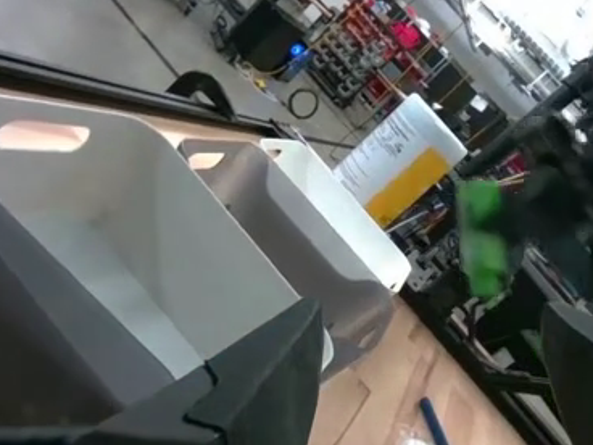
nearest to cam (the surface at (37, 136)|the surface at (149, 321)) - The surface at (37, 136).
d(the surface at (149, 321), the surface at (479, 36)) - 425.2 centimeters.
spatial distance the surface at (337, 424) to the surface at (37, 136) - 30.4 centimeters.
